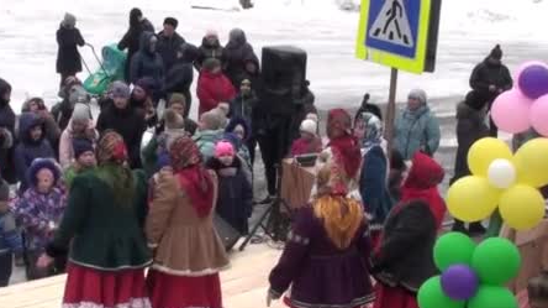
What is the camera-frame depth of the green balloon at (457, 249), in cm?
618.0
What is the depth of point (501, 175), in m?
6.043
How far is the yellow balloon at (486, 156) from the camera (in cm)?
621.9
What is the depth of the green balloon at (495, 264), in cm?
604.3
